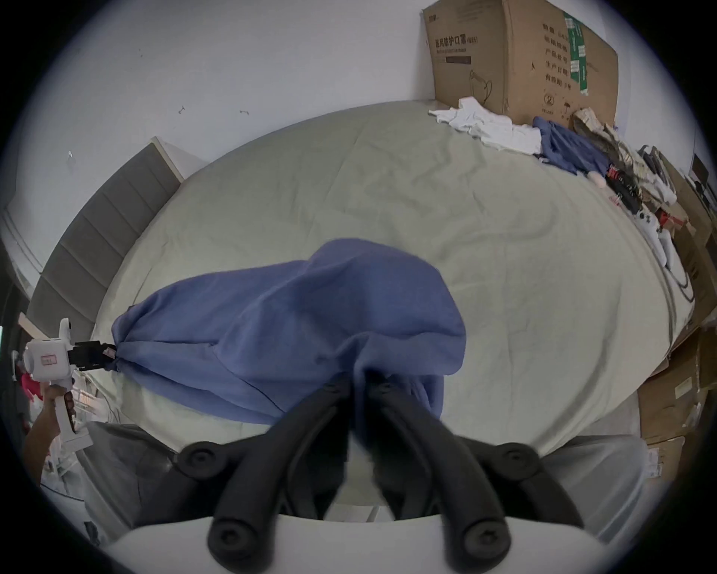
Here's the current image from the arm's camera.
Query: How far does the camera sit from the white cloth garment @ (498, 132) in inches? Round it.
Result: 13
